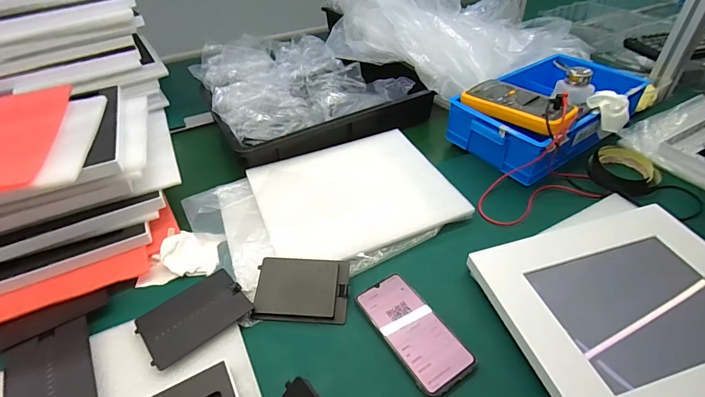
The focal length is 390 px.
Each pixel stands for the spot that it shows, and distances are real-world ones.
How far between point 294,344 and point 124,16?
2.362ft

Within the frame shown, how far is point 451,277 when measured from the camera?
0.514 m

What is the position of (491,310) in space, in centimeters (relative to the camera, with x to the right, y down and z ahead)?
(16.8, 13.5, 47.1)

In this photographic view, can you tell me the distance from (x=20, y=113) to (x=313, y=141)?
429 millimetres

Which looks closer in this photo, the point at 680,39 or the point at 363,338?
the point at 363,338

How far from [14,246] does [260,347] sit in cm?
35.3

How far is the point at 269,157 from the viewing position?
2.220 feet

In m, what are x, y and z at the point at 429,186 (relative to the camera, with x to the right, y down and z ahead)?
(0.123, -0.019, 0.618)

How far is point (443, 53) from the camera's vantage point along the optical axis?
0.816 m

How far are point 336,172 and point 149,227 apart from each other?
0.985 ft

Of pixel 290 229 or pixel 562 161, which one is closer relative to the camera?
pixel 290 229

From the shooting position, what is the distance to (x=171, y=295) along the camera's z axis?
0.501 meters

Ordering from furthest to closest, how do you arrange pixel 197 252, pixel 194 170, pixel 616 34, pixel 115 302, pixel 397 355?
pixel 616 34 → pixel 194 170 → pixel 197 252 → pixel 115 302 → pixel 397 355

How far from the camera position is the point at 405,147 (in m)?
0.703

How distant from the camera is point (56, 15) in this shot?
707 millimetres

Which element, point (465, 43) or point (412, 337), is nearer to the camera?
point (412, 337)

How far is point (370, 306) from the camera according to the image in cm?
48.3

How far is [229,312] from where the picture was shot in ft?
1.562

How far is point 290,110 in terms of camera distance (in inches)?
28.49

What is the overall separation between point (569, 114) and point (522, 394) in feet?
1.386

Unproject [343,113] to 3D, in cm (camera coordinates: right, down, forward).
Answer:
(-1.6, -15.8, 72.4)

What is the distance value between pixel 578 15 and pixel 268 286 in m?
1.309

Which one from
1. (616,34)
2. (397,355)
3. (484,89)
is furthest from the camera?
(616,34)
